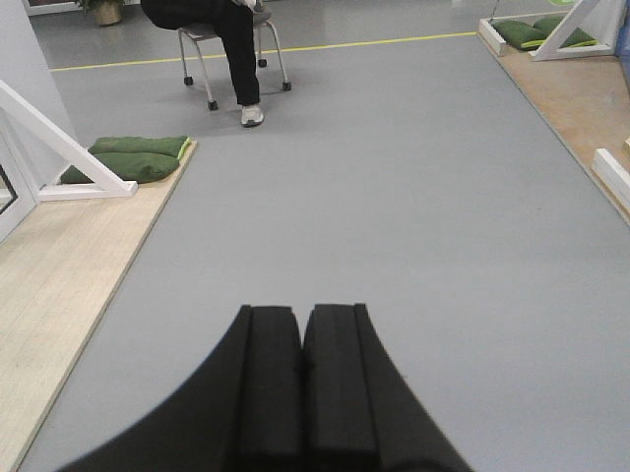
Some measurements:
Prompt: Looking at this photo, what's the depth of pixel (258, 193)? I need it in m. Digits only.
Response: 1.87

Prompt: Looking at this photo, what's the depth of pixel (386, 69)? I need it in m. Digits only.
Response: 2.86

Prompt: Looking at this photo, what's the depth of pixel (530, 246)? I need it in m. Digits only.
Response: 1.45

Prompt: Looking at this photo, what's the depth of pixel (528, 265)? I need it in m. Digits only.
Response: 1.38

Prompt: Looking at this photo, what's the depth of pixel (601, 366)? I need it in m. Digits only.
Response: 1.08

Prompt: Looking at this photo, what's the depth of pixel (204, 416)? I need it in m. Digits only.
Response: 0.09

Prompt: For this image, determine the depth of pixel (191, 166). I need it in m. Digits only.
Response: 2.12

